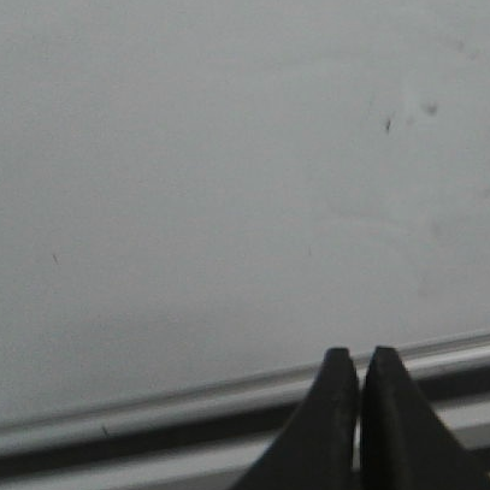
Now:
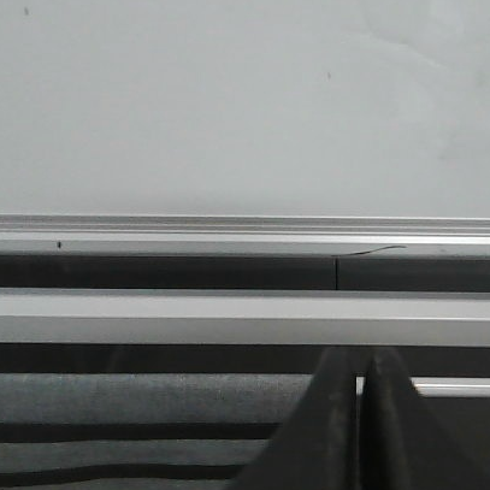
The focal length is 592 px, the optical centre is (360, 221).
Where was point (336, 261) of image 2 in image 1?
hidden
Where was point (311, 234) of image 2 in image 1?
hidden
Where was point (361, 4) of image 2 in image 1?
[323, 194]
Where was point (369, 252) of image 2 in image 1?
hidden
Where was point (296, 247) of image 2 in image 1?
hidden
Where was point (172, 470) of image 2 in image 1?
out of view
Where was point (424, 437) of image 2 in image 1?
on the gripper
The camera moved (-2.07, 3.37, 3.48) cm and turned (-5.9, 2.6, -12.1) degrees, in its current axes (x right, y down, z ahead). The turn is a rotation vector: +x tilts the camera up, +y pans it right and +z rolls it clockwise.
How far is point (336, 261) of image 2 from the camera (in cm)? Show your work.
Same point in image 1: hidden, so can't triangulate
Depth ≈ 24.9 cm
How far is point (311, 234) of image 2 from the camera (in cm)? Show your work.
Same point in image 1: hidden, so can't triangulate
Depth ≈ 24.0 cm
